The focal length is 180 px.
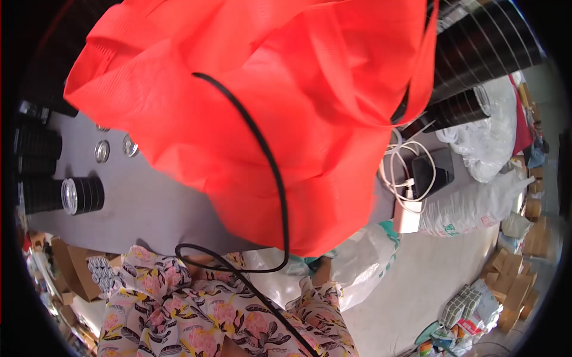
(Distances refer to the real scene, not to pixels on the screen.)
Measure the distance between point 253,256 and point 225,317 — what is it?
1.009 feet

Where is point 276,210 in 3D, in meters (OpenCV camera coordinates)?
(-0.013, 0.030, 0.151)

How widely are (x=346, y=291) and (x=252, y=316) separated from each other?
330 mm

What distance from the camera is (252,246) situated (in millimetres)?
248

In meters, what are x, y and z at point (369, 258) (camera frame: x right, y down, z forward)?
(0.205, 0.220, 0.416)

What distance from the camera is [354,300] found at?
44.9 centimetres

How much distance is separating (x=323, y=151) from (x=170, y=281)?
29.6 centimetres

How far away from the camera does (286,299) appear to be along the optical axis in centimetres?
47.4

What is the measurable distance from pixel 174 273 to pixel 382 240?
0.55 m

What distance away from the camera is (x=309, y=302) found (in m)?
0.32

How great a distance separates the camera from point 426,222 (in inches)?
31.94

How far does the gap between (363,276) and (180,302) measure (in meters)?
0.41

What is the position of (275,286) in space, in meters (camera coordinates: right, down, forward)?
(-0.050, 0.341, 0.484)

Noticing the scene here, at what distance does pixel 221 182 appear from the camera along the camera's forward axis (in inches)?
5.13

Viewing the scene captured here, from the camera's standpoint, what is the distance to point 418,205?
25.8 centimetres

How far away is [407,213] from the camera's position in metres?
0.25

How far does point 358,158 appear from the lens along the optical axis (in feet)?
0.55
